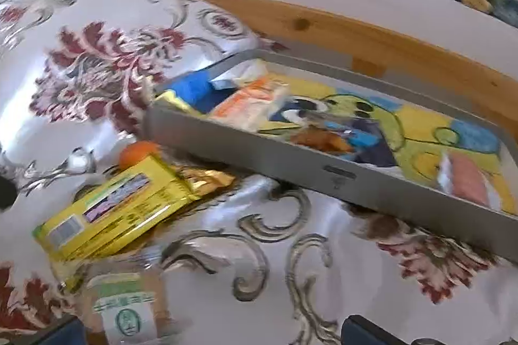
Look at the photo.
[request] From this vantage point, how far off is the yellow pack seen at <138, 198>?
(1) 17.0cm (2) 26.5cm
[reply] (2)
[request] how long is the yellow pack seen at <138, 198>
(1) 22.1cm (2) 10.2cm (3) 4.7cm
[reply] (2)
